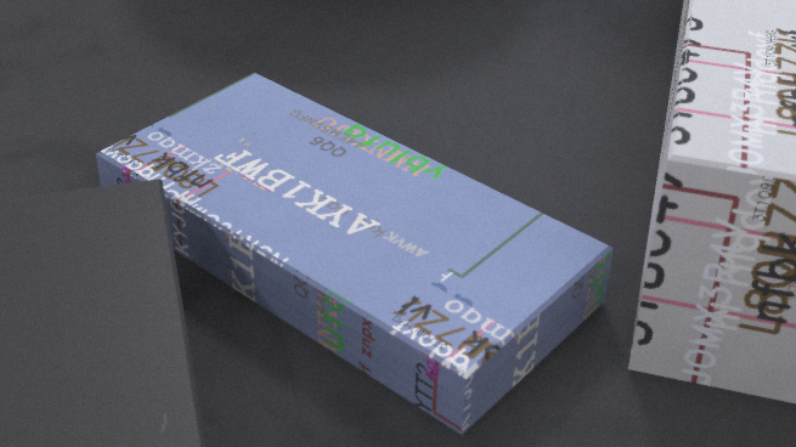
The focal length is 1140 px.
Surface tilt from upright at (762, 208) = 0°
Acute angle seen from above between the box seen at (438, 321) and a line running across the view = 40°
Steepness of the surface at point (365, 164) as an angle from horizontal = 0°
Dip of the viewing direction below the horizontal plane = 38°
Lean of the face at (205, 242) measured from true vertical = 0°
